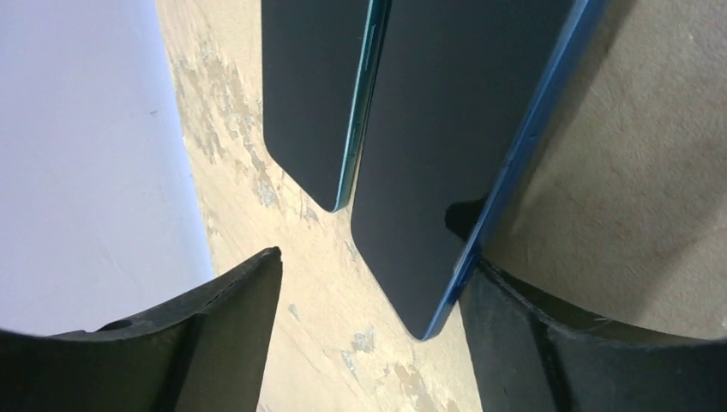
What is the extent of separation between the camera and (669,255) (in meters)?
0.10

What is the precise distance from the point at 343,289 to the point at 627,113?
0.18 meters

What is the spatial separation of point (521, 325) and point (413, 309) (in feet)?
0.30

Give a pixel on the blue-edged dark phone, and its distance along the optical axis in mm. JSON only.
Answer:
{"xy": [447, 129], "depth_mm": 123}

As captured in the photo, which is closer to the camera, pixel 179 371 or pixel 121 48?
pixel 179 371

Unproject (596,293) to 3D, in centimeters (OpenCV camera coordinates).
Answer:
(7.1, 2.6, 11.6)

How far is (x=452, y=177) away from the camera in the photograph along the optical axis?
12.8 cm

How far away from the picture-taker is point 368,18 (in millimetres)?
131

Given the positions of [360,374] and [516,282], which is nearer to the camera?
[516,282]

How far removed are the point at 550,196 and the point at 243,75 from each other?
0.19m

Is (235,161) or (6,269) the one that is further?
(6,269)

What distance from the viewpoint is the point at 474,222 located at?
4.98 inches

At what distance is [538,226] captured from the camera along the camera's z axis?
0.401 ft

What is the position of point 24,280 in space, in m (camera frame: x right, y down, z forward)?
(-0.331, 0.066, 0.352)

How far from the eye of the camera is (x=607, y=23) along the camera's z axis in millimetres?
88

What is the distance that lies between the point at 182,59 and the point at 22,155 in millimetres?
158

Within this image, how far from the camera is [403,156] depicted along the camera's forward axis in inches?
5.67

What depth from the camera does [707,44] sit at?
0.256 feet
